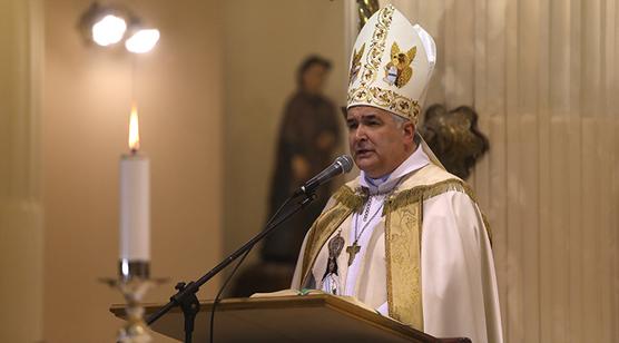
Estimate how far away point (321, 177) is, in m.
5.818
